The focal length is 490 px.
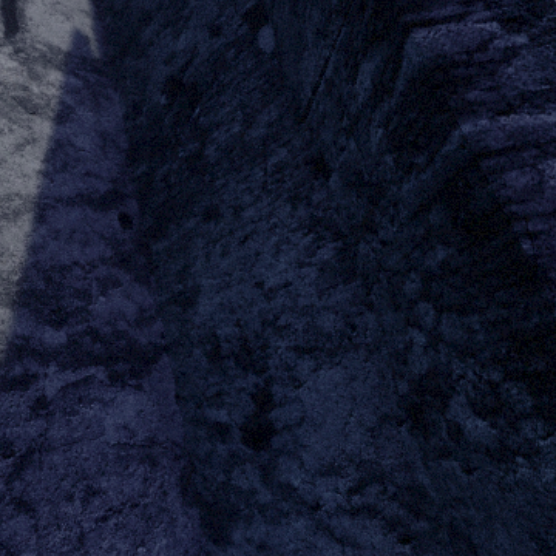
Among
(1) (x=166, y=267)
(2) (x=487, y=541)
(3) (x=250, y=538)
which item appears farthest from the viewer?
(1) (x=166, y=267)

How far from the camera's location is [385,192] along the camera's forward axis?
8.06 feet

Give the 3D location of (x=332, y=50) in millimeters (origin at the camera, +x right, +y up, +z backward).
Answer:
(288, 1225, -2558)

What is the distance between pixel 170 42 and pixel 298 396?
10.6 ft

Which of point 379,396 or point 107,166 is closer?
point 379,396

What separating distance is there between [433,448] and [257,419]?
1.36 m

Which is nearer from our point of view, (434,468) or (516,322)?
(516,322)

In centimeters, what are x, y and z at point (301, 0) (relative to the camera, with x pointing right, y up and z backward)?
(14, 162, -272)

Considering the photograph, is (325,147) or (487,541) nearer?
(487,541)

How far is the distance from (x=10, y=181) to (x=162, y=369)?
1.98 metres

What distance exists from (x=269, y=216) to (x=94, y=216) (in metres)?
1.65

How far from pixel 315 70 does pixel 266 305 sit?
162 cm

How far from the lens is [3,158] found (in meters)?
3.64

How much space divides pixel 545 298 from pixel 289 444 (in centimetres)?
221

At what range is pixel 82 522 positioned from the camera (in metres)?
3.34

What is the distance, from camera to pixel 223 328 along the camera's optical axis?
3.85m

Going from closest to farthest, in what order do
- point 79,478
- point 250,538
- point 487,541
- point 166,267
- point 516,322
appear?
1. point 516,322
2. point 487,541
3. point 79,478
4. point 250,538
5. point 166,267

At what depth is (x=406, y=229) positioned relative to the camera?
2.36 m

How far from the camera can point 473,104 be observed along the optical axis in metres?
1.80

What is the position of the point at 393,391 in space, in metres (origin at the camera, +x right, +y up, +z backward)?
(0.61, -0.60, -2.92)

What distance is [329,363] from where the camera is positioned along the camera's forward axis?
324 cm

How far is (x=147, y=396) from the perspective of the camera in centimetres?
400

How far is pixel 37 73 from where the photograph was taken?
4129 mm
